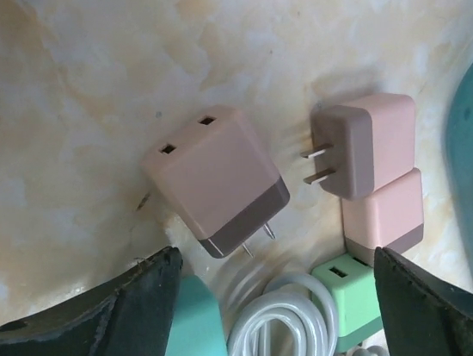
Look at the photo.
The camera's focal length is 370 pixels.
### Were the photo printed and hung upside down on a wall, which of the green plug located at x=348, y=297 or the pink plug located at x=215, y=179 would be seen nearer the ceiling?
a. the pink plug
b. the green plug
b. the green plug

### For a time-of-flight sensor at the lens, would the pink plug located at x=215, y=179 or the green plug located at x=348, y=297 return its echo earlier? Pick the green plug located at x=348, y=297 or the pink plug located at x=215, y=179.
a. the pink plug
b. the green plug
a. the pink plug

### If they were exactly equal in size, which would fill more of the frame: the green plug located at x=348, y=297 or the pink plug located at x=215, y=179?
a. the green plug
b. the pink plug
b. the pink plug

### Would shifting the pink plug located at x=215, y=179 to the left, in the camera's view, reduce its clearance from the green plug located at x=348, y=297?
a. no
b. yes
a. no

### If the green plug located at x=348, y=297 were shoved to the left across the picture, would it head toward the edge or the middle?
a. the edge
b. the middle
b. the middle

